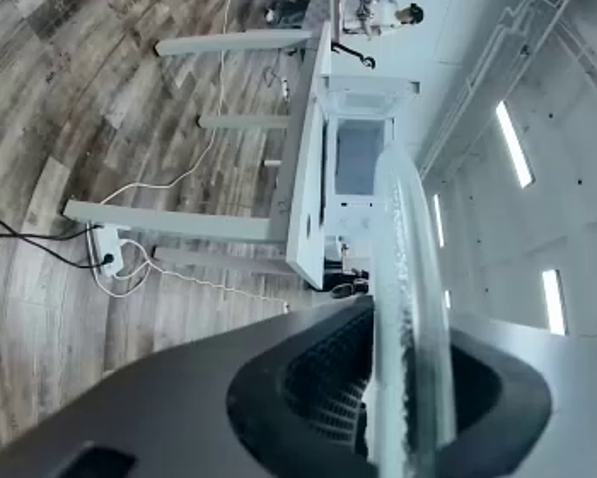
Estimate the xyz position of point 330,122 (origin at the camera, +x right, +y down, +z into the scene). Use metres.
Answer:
(0.093, -0.391, 0.807)

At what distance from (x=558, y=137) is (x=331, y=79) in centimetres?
363.8

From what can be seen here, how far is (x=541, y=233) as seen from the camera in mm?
2597

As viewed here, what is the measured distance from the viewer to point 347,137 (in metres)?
1.013

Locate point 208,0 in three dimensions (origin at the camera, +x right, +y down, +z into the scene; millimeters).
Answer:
(-593, -1210, 1050)

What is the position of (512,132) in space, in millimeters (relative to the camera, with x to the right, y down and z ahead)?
(2424, -1136, 2077)

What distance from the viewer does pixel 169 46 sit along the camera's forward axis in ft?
2.823

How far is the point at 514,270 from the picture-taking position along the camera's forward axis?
330.8 cm

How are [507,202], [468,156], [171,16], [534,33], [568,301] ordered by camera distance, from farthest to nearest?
[468,156]
[507,202]
[568,301]
[534,33]
[171,16]

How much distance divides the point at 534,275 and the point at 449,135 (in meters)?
2.929

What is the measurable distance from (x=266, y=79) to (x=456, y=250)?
16.827ft

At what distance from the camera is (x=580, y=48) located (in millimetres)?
1051

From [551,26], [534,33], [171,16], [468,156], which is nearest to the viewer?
[171,16]

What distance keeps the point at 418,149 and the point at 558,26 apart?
12.144ft

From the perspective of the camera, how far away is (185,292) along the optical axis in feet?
4.504

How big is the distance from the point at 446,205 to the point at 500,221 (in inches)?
69.94

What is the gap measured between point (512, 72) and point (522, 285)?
10.793 feet

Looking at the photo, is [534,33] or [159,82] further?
[534,33]

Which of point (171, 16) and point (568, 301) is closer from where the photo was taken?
point (171, 16)

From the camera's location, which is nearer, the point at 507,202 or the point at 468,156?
the point at 507,202

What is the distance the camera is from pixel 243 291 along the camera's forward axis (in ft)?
6.862

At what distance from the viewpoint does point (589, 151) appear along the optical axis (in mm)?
1554

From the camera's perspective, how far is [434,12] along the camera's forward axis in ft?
6.829
